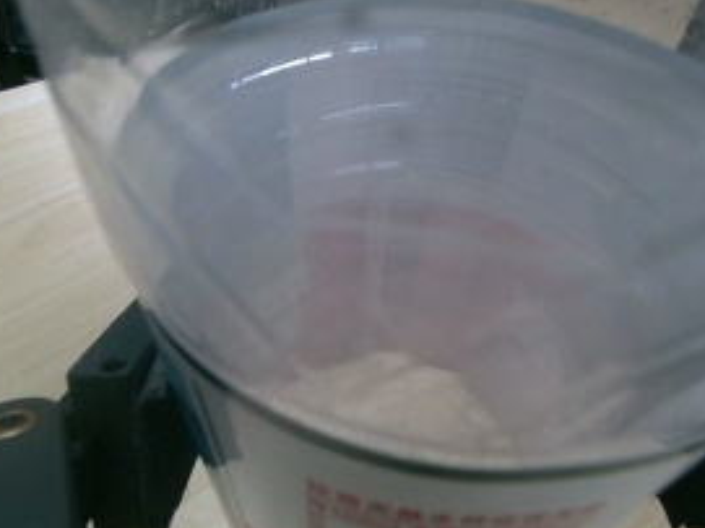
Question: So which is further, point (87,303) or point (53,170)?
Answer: point (53,170)

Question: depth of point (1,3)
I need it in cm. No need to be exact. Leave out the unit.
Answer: 84

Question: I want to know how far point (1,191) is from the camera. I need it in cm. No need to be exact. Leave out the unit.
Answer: 24

